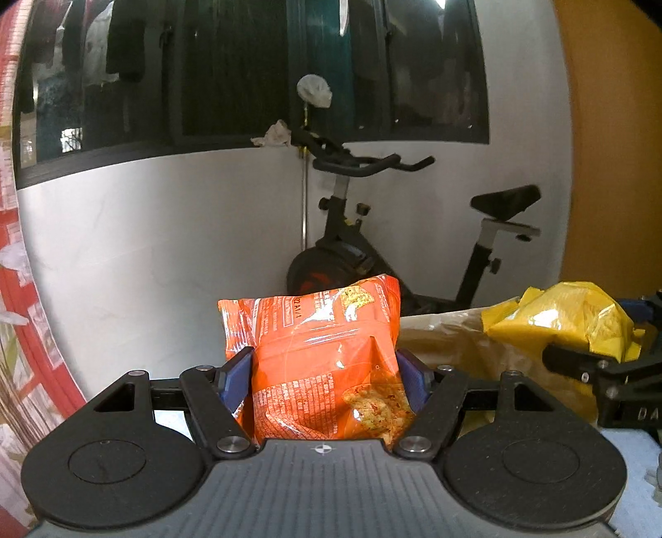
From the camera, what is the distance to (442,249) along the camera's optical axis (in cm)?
121.7

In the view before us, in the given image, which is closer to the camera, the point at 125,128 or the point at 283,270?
the point at 125,128

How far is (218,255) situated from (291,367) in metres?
1.154

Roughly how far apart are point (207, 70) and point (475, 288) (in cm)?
142.8

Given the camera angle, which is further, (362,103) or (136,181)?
(362,103)

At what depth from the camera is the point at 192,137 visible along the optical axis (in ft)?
3.637

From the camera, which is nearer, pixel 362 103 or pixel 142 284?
pixel 142 284

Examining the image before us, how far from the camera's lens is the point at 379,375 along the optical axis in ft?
0.423

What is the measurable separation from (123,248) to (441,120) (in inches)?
51.96

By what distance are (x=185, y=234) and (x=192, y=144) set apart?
1.280 ft

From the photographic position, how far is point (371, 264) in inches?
45.57

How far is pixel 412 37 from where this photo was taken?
106.0 centimetres

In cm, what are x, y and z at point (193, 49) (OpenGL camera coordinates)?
(-57.8, 102.5, -100.3)

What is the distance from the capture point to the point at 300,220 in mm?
1538

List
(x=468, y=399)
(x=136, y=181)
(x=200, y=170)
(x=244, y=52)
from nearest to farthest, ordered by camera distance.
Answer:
(x=468, y=399) → (x=136, y=181) → (x=200, y=170) → (x=244, y=52)

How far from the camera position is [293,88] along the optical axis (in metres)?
1.443

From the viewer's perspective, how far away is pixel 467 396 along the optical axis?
8.6 centimetres

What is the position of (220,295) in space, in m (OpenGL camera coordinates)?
(-0.425, -0.070, -1.237)

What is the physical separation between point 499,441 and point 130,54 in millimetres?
1439

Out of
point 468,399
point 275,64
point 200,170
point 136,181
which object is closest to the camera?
point 468,399

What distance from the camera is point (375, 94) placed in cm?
131.2

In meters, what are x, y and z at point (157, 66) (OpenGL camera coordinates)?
(-0.679, 0.873, -0.909)

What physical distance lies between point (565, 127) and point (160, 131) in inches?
60.39
